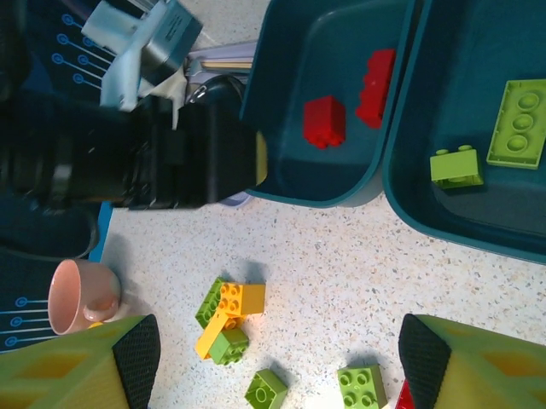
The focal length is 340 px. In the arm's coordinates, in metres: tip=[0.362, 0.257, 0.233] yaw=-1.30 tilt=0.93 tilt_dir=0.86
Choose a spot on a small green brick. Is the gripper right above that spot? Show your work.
Small green brick: pixel (456, 166)
Spot straight below the gripper: (447, 309)
Gap right in the picture ≈ 0.027 m
Gap up in the picture ≈ 0.102 m
Picture right, in the arm's axes = (cos(yaw), sin(yaw)) = (cos(-1.30), sin(-1.30)) = (0.267, -0.964)
Picture up, in the arm's axes = (-sin(yaw), cos(yaw)) = (0.964, 0.267)
Move = gap right × picture right + gap up × picture up = 0.027 × (0.267, -0.964) + 0.102 × (0.964, 0.267) = (0.106, 0.001) m
Target = tip + move = (0.362, 0.257) + (0.106, 0.001) = (0.468, 0.258) m
Length of the move = √(0.106² + 0.001²) = 0.106 m
Lined up (within 0.02 m)? 0.106 ≥ 0.02, so no
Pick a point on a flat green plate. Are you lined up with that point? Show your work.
Flat green plate: pixel (516, 123)
Spot straight below the gripper: (447, 309)
Gap right in the picture ≈ 0.069 m
Gap up in the picture ≈ 0.132 m
Picture right, in the arm's axes = (cos(yaw), sin(yaw)) = (cos(-1.30), sin(-1.30)) = (0.267, -0.964)
Picture up, in the arm's axes = (-sin(yaw), cos(yaw)) = (0.964, 0.267)
Move = gap right × picture right + gap up × picture up = 0.069 × (0.267, -0.964) + 0.132 × (0.964, 0.267) = (0.146, -0.031) m
Target = tip + move = (0.362, 0.257) + (0.146, -0.031) = (0.508, 0.226) m
Length of the move = √(0.146² + (-0.031)²) = 0.149 m
Lined up (within 0.02 m)? 0.149 ≥ 0.02, so no
